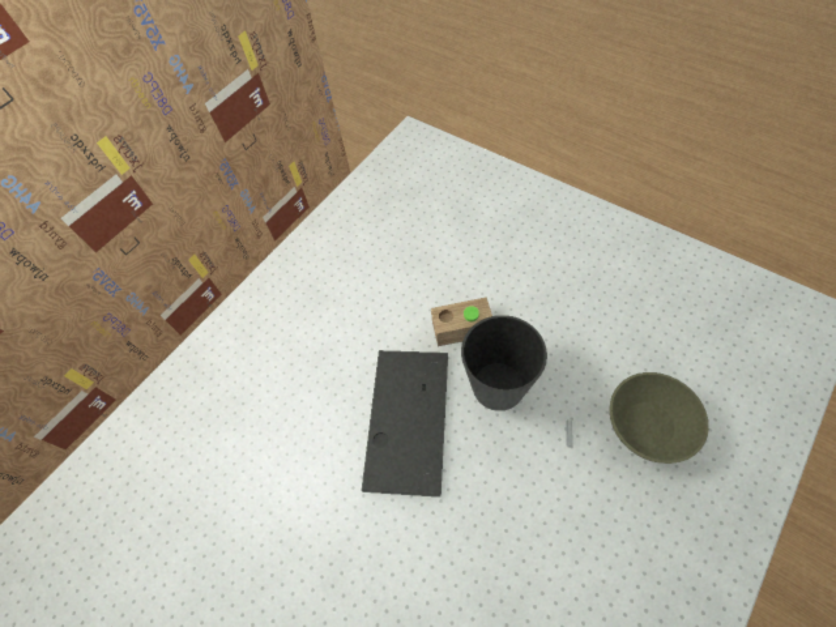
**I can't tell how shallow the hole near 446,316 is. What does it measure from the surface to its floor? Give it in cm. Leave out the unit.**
1

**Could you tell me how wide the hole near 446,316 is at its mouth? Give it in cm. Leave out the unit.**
2

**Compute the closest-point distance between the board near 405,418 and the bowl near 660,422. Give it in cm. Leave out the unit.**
18

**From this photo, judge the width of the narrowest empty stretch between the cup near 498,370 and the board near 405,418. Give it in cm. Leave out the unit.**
3

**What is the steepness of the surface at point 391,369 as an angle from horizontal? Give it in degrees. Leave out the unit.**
0

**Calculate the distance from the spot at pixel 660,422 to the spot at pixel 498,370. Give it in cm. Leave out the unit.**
19

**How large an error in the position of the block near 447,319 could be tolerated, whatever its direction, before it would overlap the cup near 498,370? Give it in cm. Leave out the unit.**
3

